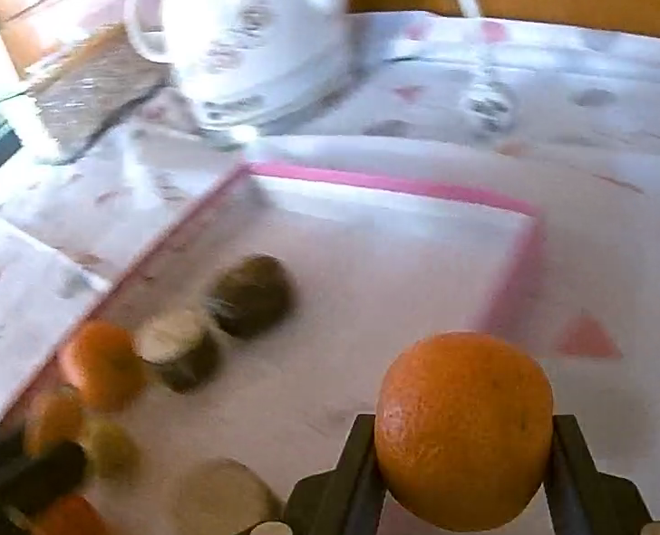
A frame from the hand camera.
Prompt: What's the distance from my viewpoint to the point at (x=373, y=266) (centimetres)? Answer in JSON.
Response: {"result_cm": 26.9}

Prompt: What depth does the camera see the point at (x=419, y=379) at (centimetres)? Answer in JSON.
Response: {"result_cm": 10.4}

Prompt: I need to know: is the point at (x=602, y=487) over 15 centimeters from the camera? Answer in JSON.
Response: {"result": false}

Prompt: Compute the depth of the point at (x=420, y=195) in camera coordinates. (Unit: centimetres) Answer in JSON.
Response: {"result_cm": 26.3}

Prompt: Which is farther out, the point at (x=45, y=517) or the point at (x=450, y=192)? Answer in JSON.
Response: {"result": "point at (x=450, y=192)"}

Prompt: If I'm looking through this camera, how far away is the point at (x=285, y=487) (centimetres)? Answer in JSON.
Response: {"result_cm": 19.6}

